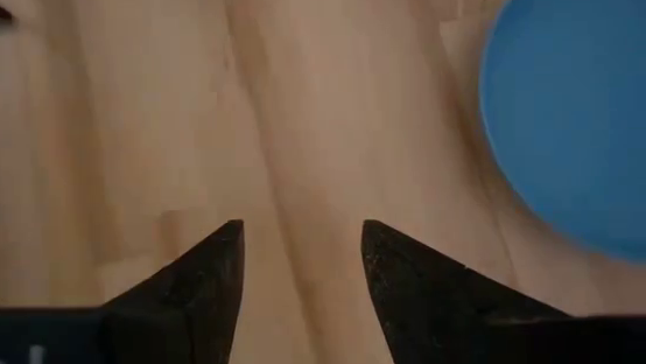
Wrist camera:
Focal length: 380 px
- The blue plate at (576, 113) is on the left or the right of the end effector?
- right
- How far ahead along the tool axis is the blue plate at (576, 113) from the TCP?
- 143 millimetres
